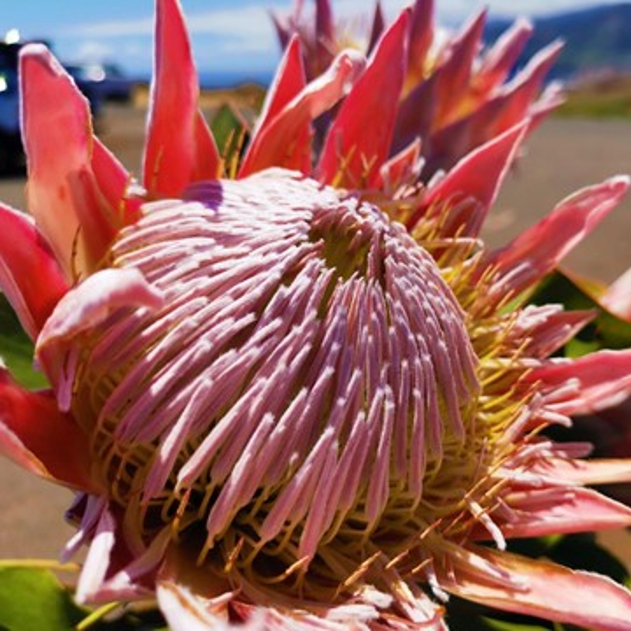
width (the flower center dome located at column 281, row 381): 8.9 centimetres
the green leaf located at column 600, row 325 depth value: 40.6 centimetres
distance camera to the flower center dome located at column 281, row 381: 32.4 centimetres
